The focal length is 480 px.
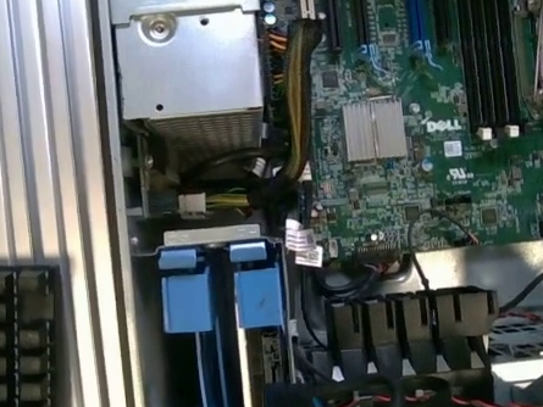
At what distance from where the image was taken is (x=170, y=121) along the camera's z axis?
22.0 cm

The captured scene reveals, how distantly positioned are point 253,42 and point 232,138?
6.0 centimetres

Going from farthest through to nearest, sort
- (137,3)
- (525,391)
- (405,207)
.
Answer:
(405,207)
(525,391)
(137,3)

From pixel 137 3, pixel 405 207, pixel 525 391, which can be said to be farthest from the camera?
pixel 405 207

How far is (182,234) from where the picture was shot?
21.8 centimetres

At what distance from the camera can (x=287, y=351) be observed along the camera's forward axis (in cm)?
23.1

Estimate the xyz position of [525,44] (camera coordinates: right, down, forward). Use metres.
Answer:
(0.193, -0.121, 0.375)

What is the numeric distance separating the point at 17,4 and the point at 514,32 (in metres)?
0.391

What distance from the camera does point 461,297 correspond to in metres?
0.289

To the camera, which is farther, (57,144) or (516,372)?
(57,144)

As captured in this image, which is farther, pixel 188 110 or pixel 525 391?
pixel 525 391

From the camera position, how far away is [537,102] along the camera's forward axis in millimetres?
373

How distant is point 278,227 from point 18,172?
222mm

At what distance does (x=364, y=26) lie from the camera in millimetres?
360

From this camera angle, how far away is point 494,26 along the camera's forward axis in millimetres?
373

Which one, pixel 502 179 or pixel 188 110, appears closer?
pixel 188 110

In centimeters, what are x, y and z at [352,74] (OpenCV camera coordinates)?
(6.0, -9.7, 36.8)

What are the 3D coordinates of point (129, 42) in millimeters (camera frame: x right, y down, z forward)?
(-63, -71, 211)

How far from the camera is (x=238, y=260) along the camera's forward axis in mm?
216

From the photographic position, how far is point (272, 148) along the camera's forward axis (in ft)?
0.948

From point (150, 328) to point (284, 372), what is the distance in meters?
0.068

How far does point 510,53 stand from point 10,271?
41.3 cm

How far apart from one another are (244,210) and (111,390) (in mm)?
193
